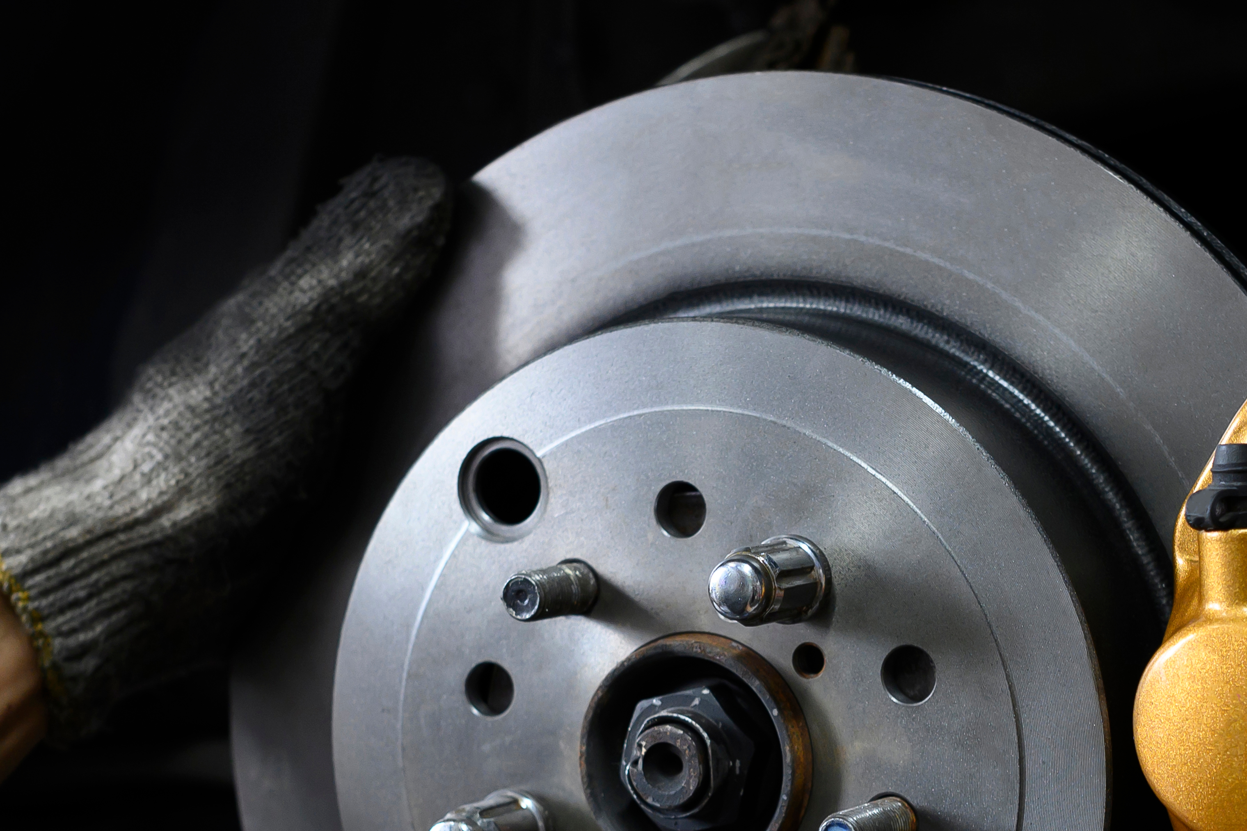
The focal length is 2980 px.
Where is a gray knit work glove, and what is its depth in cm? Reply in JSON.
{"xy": [206, 456], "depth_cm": 82.0}
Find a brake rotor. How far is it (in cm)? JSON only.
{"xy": [925, 676], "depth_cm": 72.2}
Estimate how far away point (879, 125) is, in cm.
75.2
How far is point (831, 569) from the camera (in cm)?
72.5
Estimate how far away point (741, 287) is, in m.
0.779
